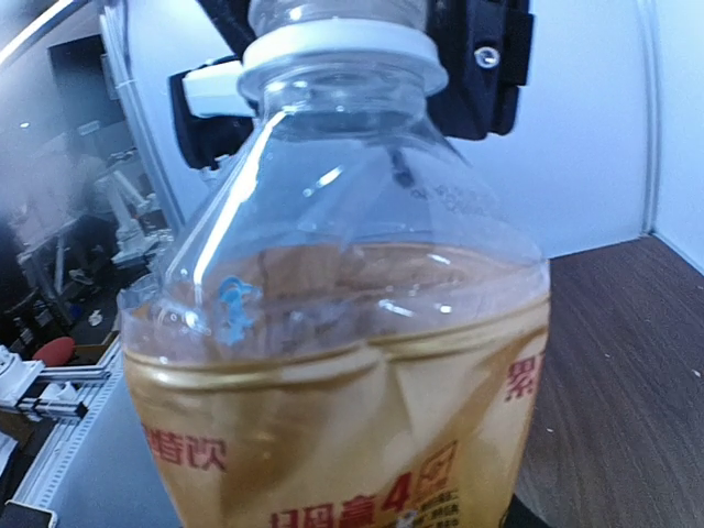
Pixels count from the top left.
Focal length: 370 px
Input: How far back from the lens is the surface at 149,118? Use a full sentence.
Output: Measured from the camera, the surface at 149,118 is 0.607 m away.
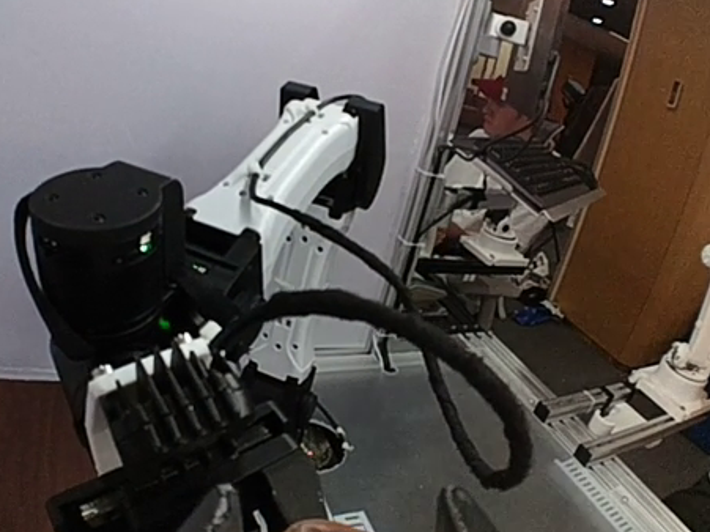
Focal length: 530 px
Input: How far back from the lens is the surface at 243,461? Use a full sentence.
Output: Measured from the camera, the surface at 243,461 is 0.178 m away.
